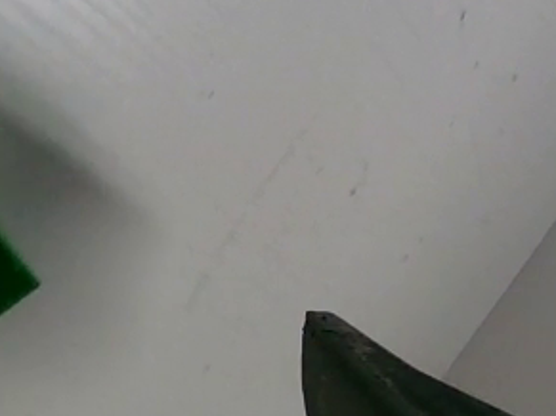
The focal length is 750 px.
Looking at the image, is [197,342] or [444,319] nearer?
[197,342]

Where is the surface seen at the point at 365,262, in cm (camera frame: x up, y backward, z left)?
(-1.9, -26.6, -2.9)

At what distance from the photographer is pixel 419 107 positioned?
0.25 meters

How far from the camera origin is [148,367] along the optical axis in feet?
0.75

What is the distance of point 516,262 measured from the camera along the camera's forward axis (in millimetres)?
317

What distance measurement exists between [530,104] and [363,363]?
186 mm

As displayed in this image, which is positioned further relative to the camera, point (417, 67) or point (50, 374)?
point (417, 67)

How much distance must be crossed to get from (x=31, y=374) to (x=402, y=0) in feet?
0.49

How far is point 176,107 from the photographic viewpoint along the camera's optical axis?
19.5 centimetres

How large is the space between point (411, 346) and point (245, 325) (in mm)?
86

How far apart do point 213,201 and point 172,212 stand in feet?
0.04

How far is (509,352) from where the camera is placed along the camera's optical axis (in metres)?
0.31

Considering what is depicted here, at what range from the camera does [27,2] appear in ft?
0.53

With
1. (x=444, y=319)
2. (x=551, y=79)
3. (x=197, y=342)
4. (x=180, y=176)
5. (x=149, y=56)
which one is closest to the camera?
(x=149, y=56)

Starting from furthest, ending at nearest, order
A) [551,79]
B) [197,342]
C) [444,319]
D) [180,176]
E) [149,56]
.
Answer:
1. [444,319]
2. [551,79]
3. [197,342]
4. [180,176]
5. [149,56]

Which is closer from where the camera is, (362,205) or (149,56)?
(149,56)

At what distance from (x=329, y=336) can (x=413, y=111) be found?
0.13 meters

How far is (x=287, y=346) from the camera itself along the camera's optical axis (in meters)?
0.26

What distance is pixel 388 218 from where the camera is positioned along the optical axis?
0.26 meters

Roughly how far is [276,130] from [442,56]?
6.0 cm

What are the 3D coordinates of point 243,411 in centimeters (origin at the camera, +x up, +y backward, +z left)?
(-7.2, -26.5, 1.2)

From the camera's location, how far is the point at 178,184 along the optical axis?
20.6 centimetres

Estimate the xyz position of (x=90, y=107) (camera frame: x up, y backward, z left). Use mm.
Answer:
(25, -181, 46)
